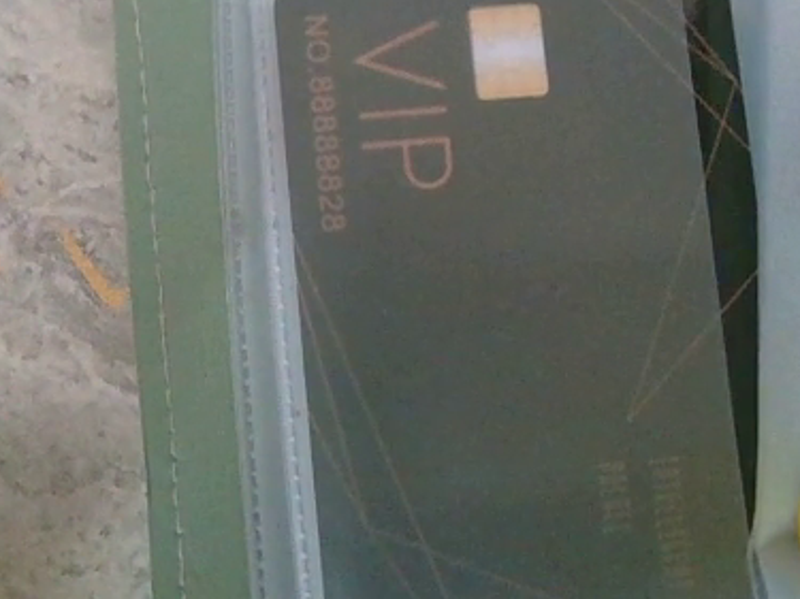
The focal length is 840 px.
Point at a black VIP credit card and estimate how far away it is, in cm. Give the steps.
Location: (521, 165)
Endpoints: (304, 354), (754, 316)
Size in pixels = √((754 - 304)² + (354 - 316)²) = 452 px
True size ≈ 5.2 cm
Distance = focal length × true size / size in pixels = 840 × 5.2 / 452 = 9.7 cm
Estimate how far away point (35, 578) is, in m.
0.105
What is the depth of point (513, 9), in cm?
9.9
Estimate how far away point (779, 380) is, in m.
0.095
